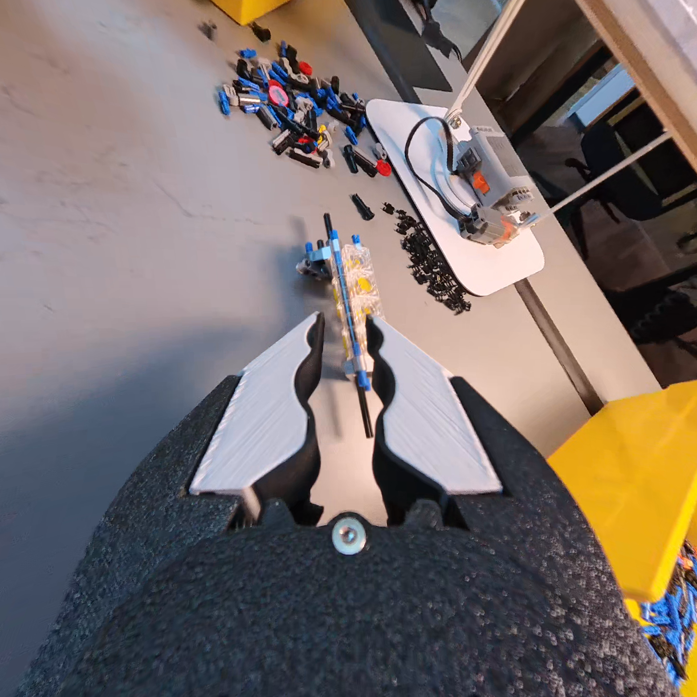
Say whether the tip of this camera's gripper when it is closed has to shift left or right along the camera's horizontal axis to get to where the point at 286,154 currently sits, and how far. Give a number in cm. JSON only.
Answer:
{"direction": "left", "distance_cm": 4.8}

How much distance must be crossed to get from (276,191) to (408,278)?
0.395ft

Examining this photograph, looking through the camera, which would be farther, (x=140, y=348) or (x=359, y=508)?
(x=359, y=508)

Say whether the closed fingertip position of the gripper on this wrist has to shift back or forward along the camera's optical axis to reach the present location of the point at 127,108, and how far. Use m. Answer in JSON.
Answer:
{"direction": "forward", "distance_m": 0.029}

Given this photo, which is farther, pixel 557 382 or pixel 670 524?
pixel 557 382

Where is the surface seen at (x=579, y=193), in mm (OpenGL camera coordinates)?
(200, 134, -253)

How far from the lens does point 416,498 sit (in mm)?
68

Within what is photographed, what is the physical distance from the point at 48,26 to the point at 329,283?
225 mm

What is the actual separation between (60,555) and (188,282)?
0.13m

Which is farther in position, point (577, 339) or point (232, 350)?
point (577, 339)

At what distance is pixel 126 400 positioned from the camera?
0.450ft

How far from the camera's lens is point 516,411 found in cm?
24.9

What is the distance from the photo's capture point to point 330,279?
0.684 feet

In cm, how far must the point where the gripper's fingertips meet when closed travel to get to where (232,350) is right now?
6.8

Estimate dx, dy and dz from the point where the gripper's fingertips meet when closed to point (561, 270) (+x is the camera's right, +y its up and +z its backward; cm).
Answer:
(26.3, 8.1, -20.9)

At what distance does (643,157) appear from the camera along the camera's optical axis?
1.52 metres

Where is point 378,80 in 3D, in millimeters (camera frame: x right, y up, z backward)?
(33, 288, -315)

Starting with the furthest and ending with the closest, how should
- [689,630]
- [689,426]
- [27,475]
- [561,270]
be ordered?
[561,270] > [689,630] > [689,426] > [27,475]

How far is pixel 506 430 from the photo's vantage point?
3.02 inches

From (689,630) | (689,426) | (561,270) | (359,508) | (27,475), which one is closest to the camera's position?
(27,475)

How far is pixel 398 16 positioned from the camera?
0.38 metres

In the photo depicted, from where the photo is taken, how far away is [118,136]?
17.4 centimetres

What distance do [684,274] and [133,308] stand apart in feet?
6.60

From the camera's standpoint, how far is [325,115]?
0.853 ft

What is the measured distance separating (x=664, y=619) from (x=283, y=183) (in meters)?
0.46

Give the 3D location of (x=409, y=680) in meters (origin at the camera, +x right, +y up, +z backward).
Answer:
(0.008, -0.043, -0.038)

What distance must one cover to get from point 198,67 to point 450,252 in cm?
24.3
